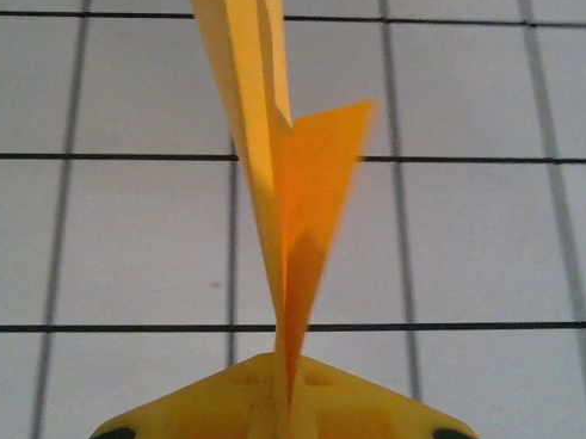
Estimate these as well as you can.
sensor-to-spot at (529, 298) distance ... 27.8 cm
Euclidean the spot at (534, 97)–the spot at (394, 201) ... 12.1 cm
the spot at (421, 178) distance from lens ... 29.1 cm
